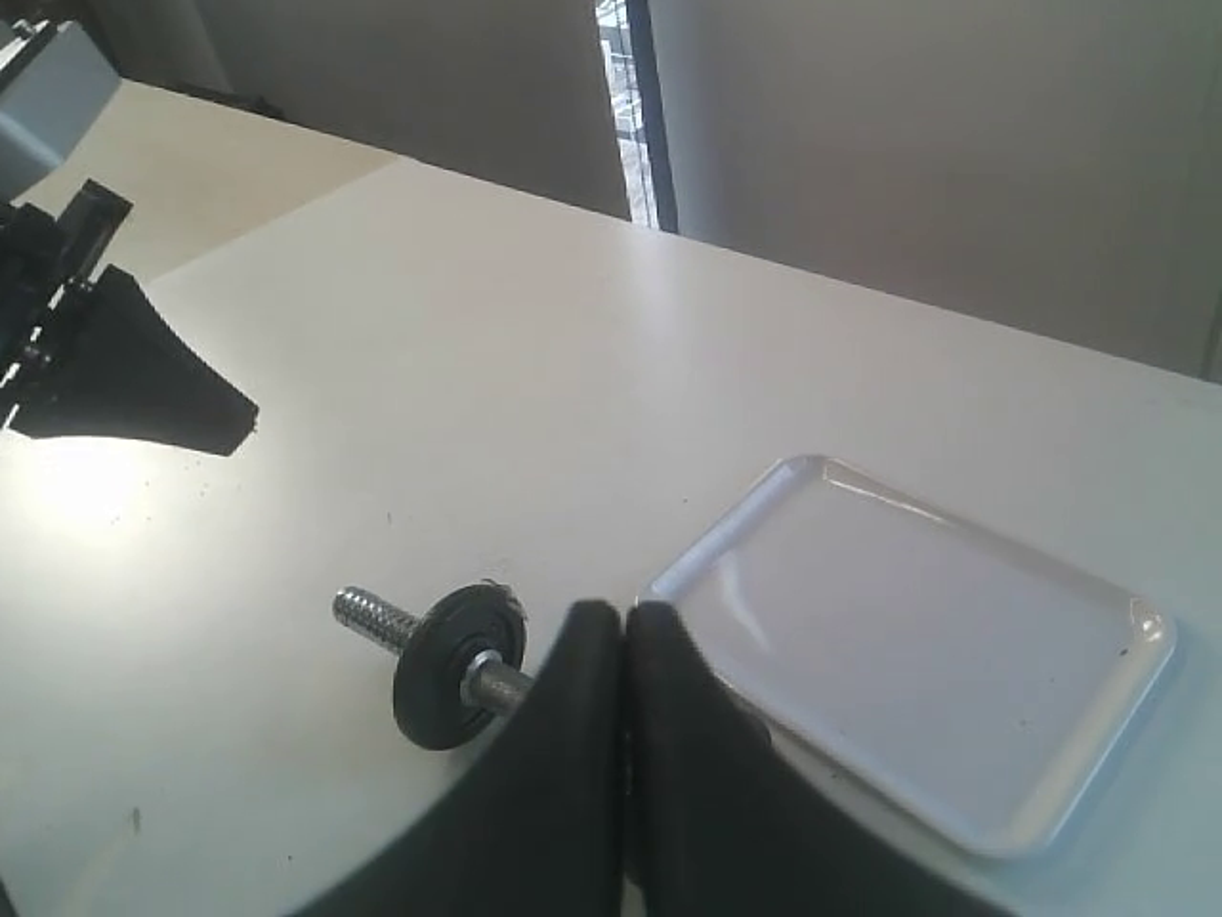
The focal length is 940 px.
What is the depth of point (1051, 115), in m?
1.04
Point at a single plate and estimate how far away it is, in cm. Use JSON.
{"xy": [453, 667], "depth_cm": 51.1}
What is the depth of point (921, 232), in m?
1.25
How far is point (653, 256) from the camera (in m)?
0.97
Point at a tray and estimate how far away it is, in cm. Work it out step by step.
Position in the image: (919, 652)
Opposite edges: (728, 514), (1105, 757)
Size in the image = √((1105 - 728)² + (757 - 514)²) = 449 px
True size ≈ 25.9 cm
Distance = focal length × true size / size in the image = 940 × 25.9 / 449 = 54.2 cm
